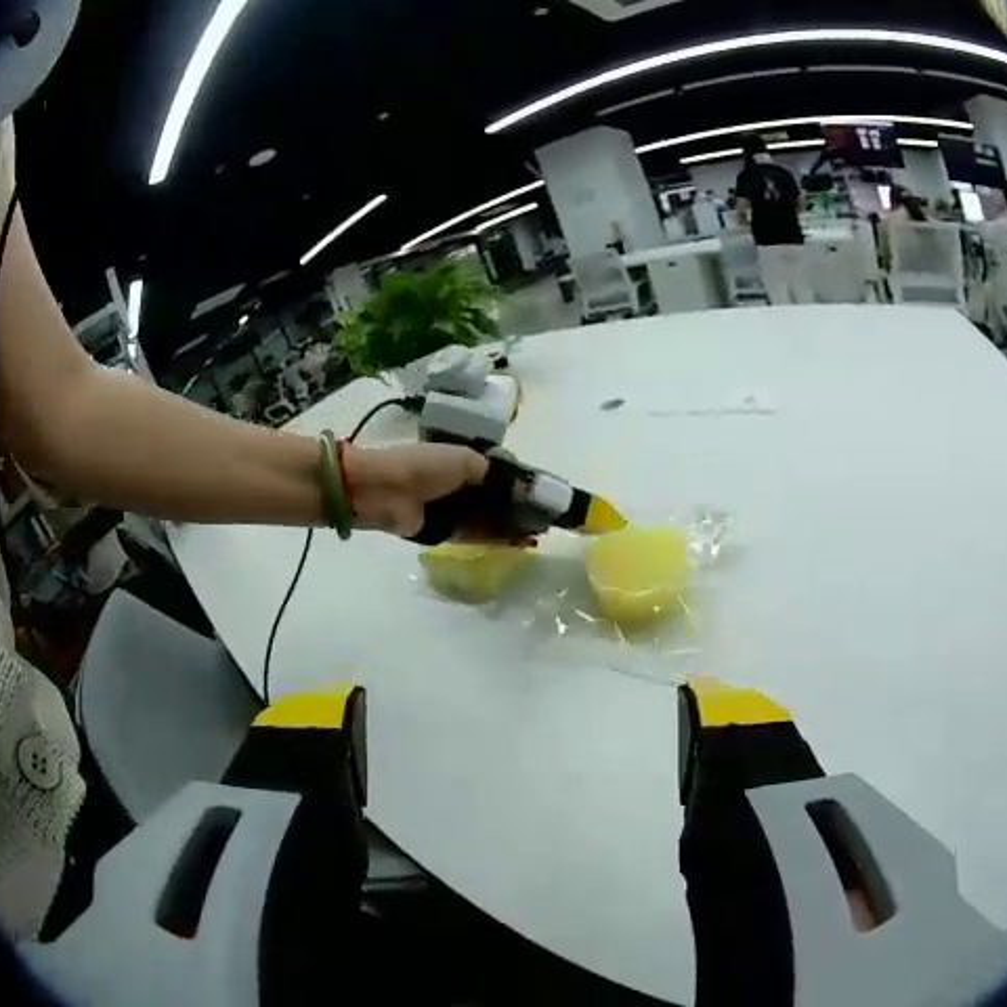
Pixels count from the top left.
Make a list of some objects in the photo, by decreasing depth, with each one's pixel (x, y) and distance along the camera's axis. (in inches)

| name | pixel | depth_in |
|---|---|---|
| white office chair | [605, 286] | 128.3 |
| white office chair | [741, 265] | 97.6 |
| green potted plant | [412, 315] | 32.9 |
| yellow cup | [462, 571] | 15.5 |
| clear plastic wrapper | [645, 619] | 11.9 |
| yellow cup | [636, 575] | 11.7 |

